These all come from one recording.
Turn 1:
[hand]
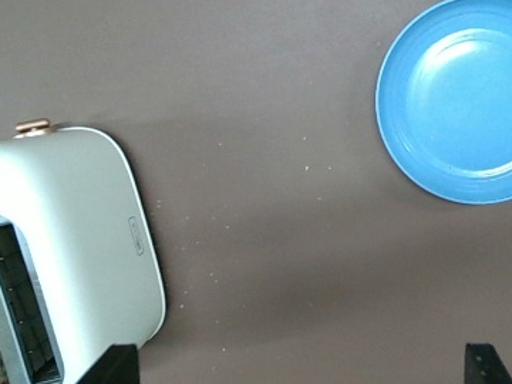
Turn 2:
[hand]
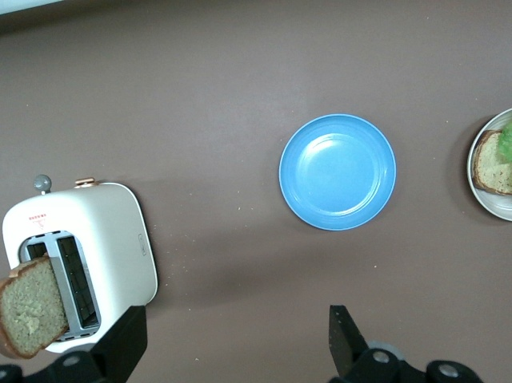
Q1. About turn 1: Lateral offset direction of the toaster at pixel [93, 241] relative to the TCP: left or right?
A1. left

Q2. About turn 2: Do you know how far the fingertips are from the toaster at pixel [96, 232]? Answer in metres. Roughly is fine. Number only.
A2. 0.32

